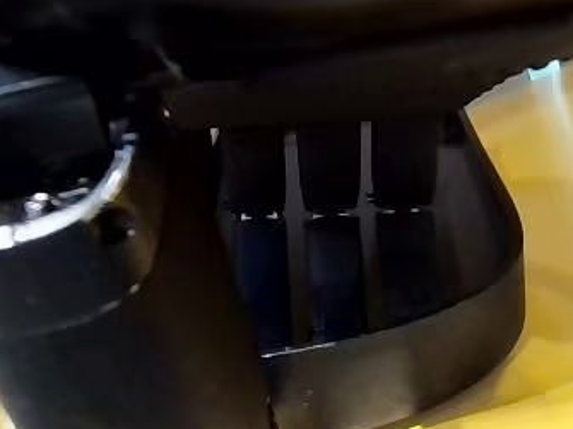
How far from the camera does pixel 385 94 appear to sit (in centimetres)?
7.0

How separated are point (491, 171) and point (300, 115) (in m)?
0.079

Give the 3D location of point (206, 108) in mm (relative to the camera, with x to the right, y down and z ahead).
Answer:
(-11, -14, 70)

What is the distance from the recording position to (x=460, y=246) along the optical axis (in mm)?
121

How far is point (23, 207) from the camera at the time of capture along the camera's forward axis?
0.059 metres

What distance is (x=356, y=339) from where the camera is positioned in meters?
0.103

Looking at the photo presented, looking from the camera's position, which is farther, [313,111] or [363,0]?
[313,111]

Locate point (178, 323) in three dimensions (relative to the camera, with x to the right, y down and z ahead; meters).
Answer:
(-0.013, 0.014, 0.063)

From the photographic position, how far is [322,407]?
10.8 centimetres

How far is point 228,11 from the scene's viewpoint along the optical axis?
0.054m

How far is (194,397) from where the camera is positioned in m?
0.065

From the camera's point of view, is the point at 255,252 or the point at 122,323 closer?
the point at 122,323

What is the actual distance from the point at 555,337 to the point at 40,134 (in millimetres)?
142

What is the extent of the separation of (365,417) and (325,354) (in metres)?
0.021

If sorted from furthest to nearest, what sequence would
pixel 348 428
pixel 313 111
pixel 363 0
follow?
pixel 348 428 → pixel 313 111 → pixel 363 0

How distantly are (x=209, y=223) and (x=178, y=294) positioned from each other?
0.013 meters

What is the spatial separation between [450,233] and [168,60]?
85 mm

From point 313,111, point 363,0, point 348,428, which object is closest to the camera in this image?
point 363,0

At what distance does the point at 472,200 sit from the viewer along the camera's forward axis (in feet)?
0.425

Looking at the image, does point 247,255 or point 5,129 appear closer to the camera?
point 5,129

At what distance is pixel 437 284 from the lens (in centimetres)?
11.5

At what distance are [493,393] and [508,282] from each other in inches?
1.50

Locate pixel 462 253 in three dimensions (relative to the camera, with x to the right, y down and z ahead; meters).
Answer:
(0.041, 0.009, 0.120)
